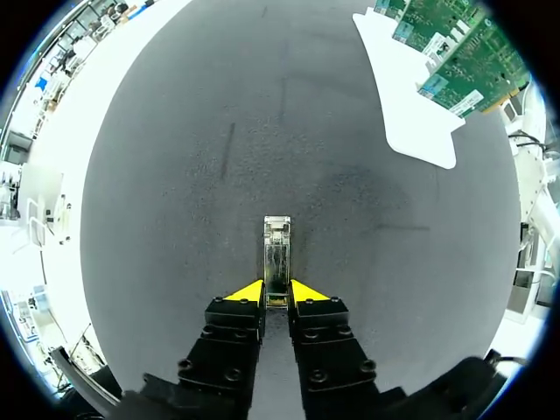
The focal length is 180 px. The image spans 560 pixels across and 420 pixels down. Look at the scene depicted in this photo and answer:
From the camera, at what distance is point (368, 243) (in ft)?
0.352

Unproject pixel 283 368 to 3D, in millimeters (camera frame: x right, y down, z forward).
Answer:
(1, 116, 101)

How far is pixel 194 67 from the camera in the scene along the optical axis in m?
0.120

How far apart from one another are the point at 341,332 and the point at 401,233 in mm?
78

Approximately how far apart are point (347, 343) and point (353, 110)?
145mm

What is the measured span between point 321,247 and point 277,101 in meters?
0.104

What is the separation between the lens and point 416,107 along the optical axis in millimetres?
109

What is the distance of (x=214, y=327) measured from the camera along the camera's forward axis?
0.230 feet

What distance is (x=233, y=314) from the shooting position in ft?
0.243

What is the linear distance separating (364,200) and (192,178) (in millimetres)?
113

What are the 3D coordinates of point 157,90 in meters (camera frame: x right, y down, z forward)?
(-0.121, -0.119, 0.119)

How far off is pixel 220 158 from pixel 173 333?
13.8 centimetres

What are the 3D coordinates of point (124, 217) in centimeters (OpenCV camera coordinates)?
(-12.9, 0.4, 11.0)

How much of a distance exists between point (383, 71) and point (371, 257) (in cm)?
16.8

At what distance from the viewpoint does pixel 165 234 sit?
0.109 metres

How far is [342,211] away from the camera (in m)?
0.109

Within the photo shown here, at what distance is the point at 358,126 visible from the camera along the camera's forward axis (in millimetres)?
113

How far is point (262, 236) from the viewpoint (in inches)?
4.26
